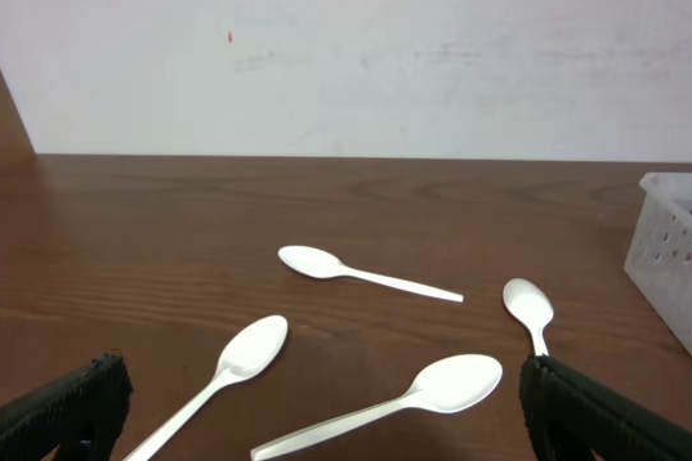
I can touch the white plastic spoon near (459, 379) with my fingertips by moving nine centimetres to the right, fourteen centimetres down and thirteen centimetres forward.
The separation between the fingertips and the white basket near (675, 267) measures thirty-three centimetres.
